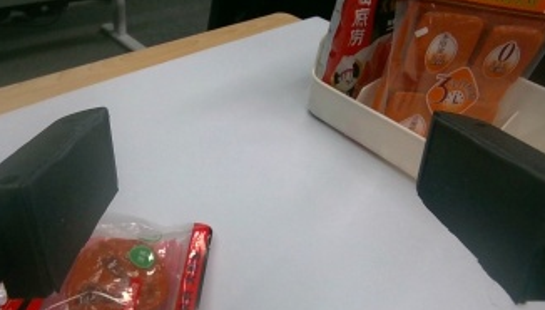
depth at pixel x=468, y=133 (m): 0.085
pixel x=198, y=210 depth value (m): 0.294
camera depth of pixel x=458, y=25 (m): 0.332
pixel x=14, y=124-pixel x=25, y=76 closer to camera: pixel x=14, y=124
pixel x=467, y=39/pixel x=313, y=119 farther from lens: pixel x=313, y=119
